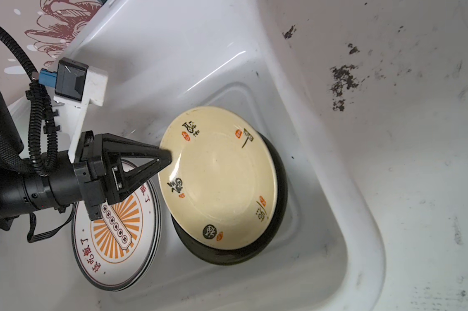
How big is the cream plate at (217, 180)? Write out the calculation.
Actual size ≈ 15.1 cm
Edge pixels: (200, 107), (234, 248)
Size in the image = √((234 − 200)² + (248 − 107)²) = 145 px
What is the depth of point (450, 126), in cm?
23.9
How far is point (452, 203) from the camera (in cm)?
23.2
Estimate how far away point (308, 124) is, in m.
0.160
